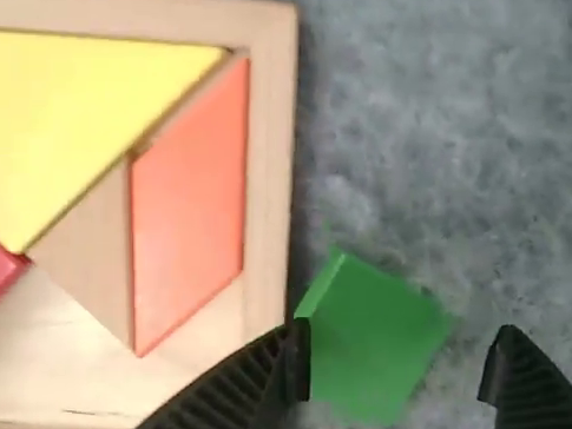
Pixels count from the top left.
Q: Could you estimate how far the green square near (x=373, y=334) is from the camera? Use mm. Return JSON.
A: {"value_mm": 131}
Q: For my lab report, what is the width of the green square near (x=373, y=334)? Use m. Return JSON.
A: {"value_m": 0.04}
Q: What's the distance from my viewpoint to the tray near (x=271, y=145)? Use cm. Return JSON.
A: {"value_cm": 12}
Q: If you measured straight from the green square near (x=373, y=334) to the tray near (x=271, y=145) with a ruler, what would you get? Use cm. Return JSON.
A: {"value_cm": 5}
